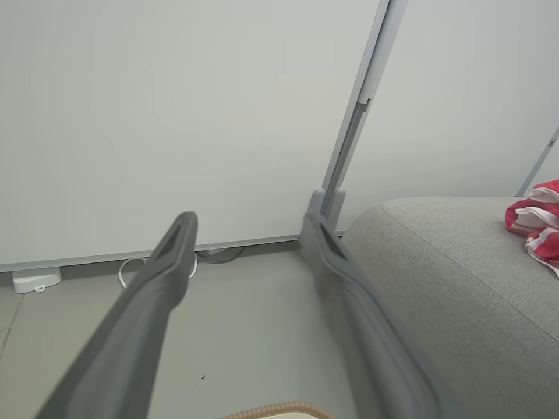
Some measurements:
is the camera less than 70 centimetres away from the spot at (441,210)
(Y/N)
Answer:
Y
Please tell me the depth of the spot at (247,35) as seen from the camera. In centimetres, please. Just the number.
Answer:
52.7
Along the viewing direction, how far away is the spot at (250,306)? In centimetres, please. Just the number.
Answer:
70.2
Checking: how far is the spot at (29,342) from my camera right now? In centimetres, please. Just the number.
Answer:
49.5
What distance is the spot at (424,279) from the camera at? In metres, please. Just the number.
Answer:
0.448
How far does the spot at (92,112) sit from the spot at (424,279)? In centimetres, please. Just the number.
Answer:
62.1
